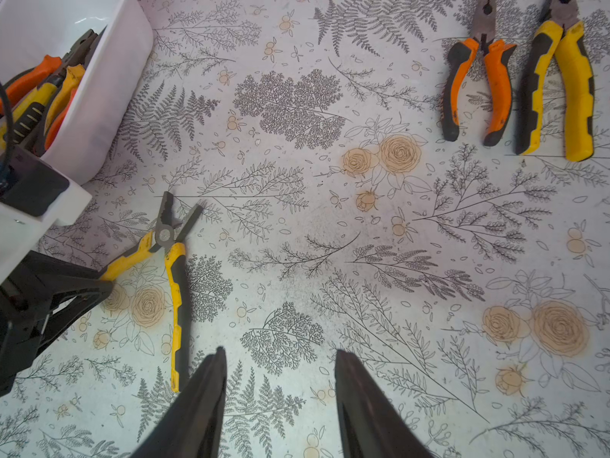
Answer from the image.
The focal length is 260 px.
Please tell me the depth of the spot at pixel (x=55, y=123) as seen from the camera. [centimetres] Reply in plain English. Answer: Looking through the camera, the spot at pixel (x=55, y=123) is about 24.7 cm away.
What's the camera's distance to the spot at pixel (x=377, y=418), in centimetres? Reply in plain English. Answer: The z-distance from the camera to the spot at pixel (x=377, y=418) is 6.9 cm.
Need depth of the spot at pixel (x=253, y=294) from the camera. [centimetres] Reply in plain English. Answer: Seen from the camera, the spot at pixel (x=253, y=294) lies at a depth of 24.2 cm.
